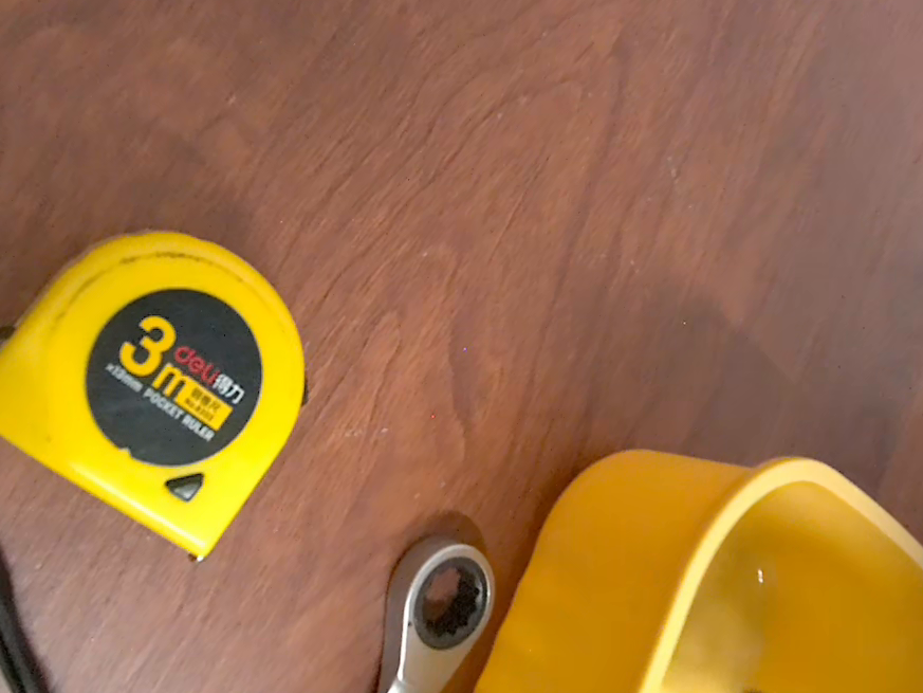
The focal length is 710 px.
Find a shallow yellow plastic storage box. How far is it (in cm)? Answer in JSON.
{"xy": [645, 601], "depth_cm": 17.2}
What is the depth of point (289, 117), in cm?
17.9
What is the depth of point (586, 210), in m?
0.23
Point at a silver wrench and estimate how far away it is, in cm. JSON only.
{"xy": [440, 591], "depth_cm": 21.5}
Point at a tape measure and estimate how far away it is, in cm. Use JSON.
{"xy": [144, 380], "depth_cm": 14.2}
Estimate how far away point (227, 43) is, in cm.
17.0
